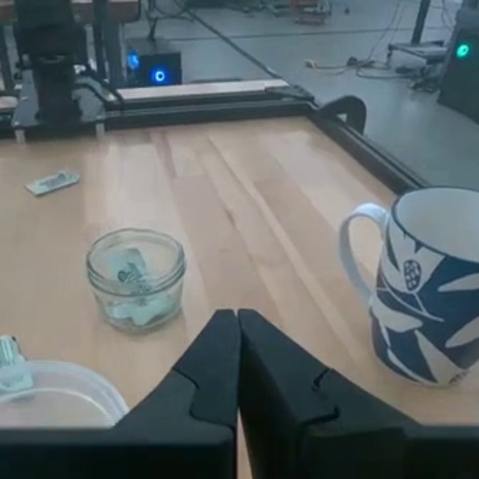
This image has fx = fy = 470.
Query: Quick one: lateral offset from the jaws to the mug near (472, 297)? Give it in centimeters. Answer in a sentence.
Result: The sideways correction needed to align the end effector with the mug near (472, 297) is 13.6 centimeters to the right.
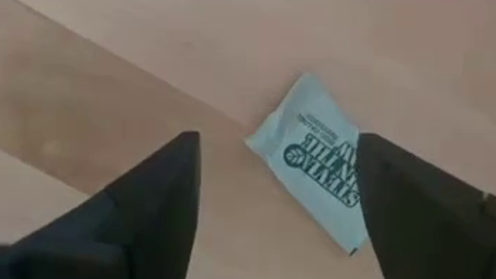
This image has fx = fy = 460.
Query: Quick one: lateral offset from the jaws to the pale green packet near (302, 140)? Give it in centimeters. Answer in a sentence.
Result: The sideways correction needed to align the end effector with the pale green packet near (302, 140) is 1.3 centimeters to the right.
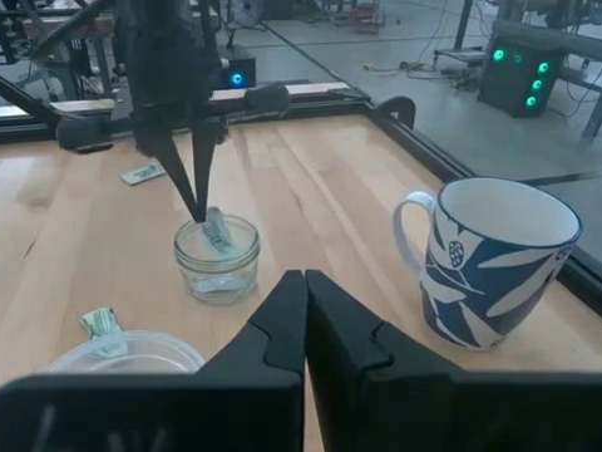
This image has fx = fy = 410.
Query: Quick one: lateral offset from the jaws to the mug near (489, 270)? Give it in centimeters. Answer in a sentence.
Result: The sideways correction needed to align the end effector with the mug near (489, 270) is 12.7 centimeters to the right.
